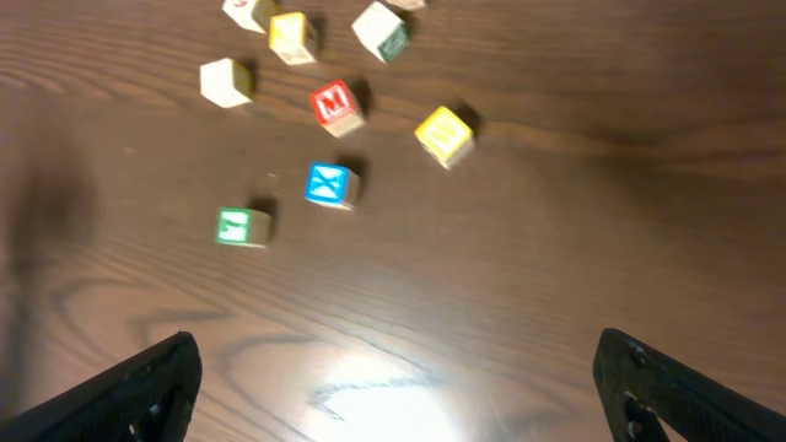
1. From the camera's angle, does the yellow-orange block at pixel [443, 134] head right if it's pushed away from the green-faced block at pixel [243, 222]? Format: JSON
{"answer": "yes"}
2. If a detector's box slid from the yellow-orange block at pixel [443, 134] onto the green-faced block at pixel [243, 222] by mistake, did it slide left or right? Format: JSON
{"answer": "left"}
